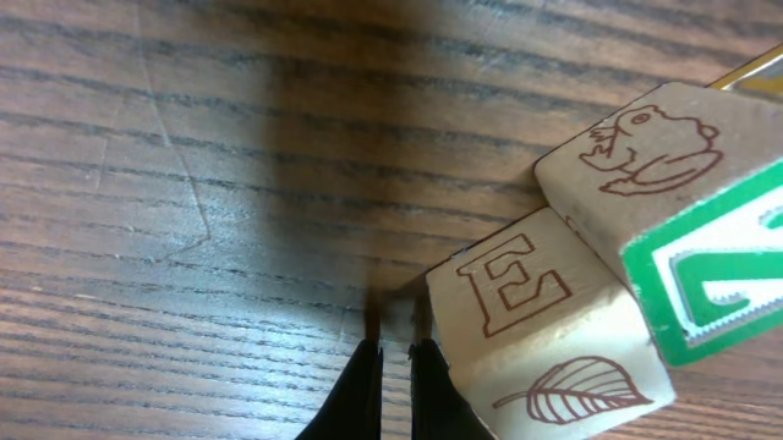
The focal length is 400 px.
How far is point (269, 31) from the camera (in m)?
0.065
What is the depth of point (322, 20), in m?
0.065
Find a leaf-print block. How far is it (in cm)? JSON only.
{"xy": [558, 372], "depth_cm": 6.5}
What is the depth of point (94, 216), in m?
0.077
